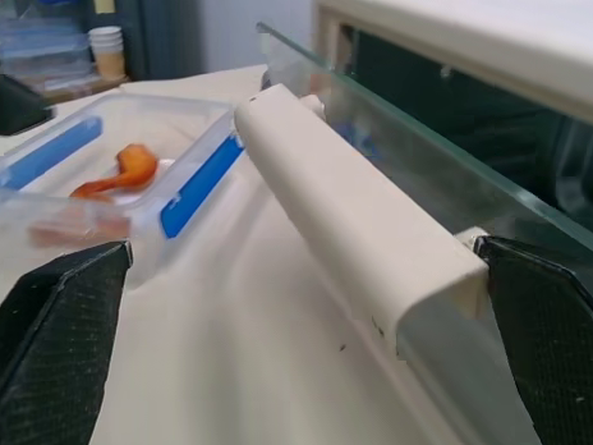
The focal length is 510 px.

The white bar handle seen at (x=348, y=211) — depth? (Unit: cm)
11.6 cm
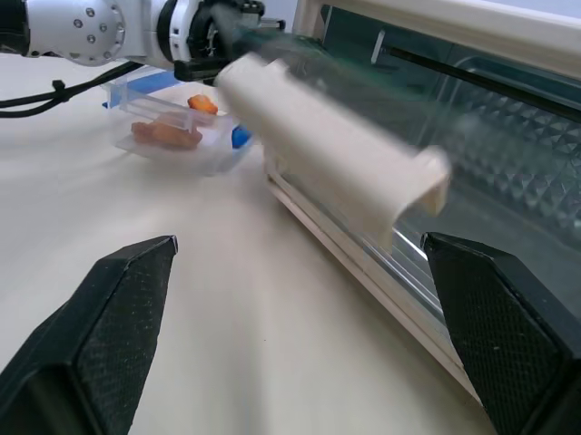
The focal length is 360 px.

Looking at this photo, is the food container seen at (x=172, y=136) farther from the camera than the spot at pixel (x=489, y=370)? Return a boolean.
True
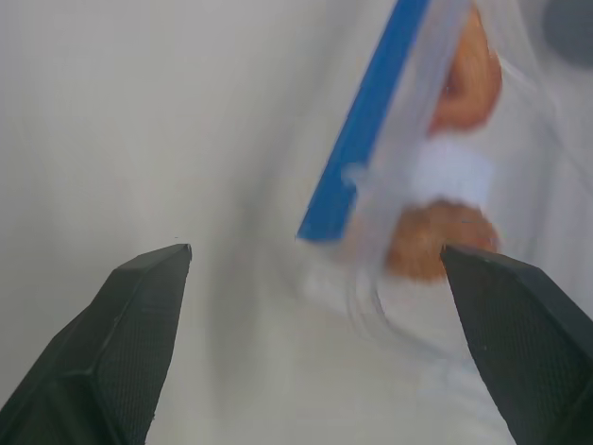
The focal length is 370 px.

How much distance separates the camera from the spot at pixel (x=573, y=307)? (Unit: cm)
6.3 cm
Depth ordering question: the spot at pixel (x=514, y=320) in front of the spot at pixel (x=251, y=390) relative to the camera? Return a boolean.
True
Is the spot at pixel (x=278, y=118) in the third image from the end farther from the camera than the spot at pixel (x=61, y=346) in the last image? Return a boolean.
True
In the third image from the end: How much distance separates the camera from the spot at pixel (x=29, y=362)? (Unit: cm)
6.1 cm
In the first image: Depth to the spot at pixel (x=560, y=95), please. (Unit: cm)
14.2 cm
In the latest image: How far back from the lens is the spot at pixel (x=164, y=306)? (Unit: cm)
8.0 cm
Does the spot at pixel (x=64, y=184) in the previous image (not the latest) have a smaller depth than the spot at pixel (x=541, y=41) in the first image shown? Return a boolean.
False
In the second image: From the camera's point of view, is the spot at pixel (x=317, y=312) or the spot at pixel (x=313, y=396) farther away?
The spot at pixel (x=317, y=312)
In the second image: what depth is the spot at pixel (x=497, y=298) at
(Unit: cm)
6.8 cm
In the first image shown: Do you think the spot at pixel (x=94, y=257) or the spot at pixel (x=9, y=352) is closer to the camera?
The spot at pixel (x=9, y=352)
